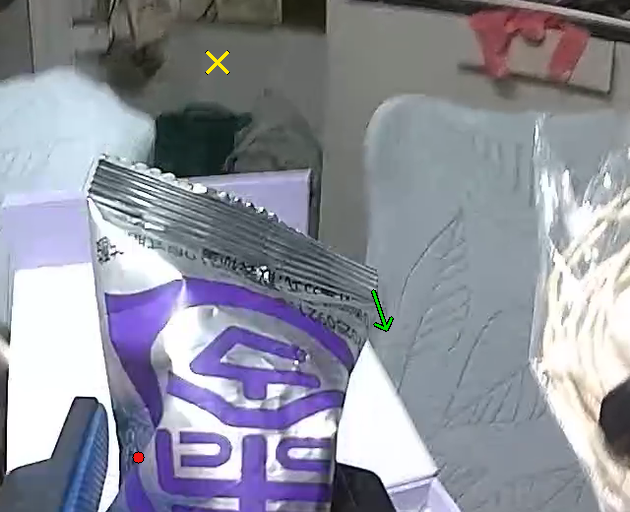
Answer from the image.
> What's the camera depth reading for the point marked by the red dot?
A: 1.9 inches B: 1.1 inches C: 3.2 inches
C
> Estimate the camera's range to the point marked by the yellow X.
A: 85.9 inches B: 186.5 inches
A
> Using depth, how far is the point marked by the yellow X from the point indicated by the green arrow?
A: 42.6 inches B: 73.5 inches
B
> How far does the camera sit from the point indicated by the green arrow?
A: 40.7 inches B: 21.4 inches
B
